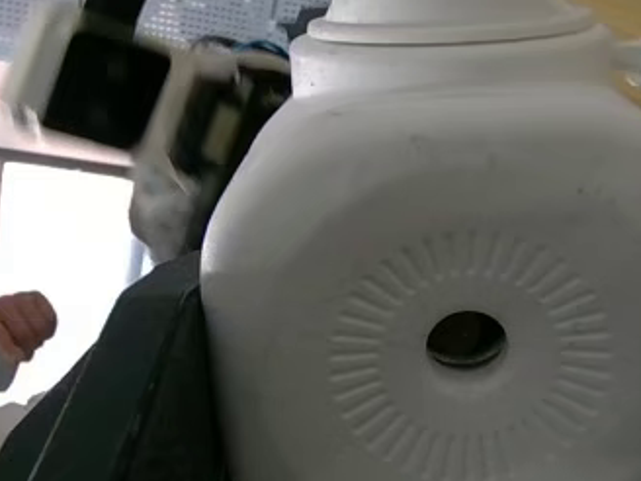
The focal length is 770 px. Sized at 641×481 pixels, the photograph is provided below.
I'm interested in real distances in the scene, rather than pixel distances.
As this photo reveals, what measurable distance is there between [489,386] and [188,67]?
0.198 metres

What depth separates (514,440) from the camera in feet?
0.272

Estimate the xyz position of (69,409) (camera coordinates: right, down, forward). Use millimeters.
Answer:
(-21, 14, 68)

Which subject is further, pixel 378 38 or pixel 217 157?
pixel 217 157

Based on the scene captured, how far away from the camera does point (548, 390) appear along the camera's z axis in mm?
80

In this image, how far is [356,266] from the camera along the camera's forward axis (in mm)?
76

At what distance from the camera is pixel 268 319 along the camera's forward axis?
7.8 cm

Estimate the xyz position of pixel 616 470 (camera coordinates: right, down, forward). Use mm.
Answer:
(32, 25, 82)

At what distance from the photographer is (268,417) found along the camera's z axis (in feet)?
0.274

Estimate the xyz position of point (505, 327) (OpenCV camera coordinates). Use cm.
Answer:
(1.9, 0.9, 7.9)

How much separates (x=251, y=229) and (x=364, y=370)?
0.063 feet

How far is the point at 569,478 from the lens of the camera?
0.083 metres

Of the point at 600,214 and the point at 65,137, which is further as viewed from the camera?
the point at 65,137

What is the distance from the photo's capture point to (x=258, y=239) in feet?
0.250

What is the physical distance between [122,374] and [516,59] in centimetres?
4.8

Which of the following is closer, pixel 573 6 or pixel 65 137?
pixel 573 6

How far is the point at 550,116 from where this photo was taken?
71 millimetres

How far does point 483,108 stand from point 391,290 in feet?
0.067

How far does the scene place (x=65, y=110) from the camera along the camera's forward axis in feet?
0.816
